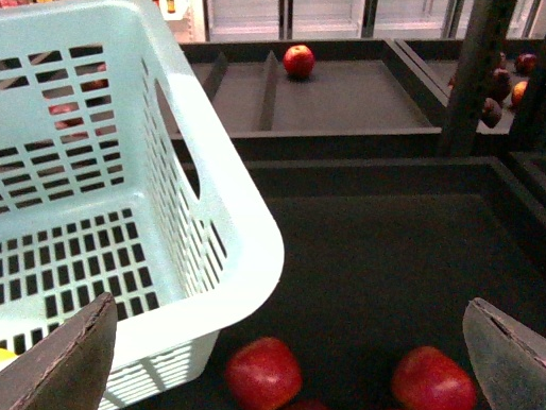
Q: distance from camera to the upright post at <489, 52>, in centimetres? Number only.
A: 71.7
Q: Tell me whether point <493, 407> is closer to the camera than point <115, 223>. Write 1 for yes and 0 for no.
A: 1
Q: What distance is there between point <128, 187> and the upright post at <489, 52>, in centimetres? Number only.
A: 62.6
